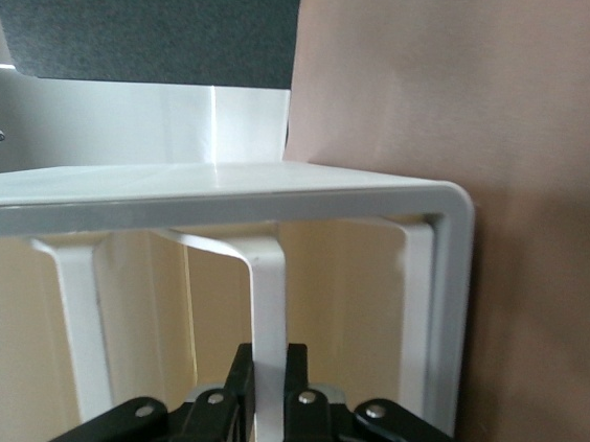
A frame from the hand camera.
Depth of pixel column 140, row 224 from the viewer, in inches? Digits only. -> 5.6
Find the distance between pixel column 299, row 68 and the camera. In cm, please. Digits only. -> 53.3
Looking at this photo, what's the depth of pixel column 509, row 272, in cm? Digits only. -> 15.8
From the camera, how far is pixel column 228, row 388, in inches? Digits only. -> 4.9
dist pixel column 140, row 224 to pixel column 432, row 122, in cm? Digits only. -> 15.5
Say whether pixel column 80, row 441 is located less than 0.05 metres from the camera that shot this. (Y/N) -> N
